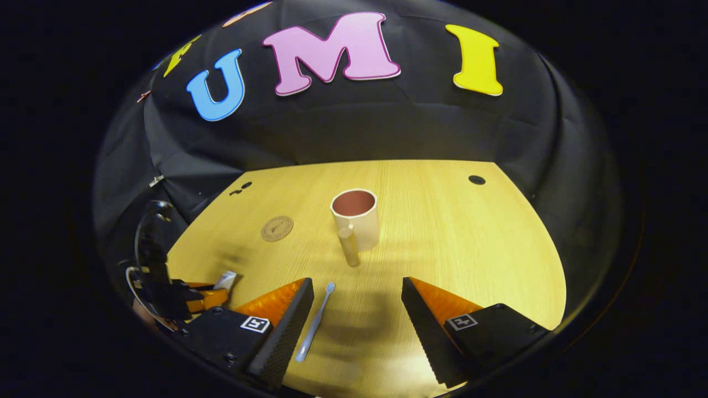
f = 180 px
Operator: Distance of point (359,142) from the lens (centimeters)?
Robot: 55.2
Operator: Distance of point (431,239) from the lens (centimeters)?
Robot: 30.6
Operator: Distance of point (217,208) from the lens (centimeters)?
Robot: 55.0
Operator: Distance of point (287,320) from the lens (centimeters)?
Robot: 7.7
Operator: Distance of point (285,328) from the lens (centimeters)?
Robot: 6.9
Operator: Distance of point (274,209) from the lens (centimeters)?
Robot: 48.1
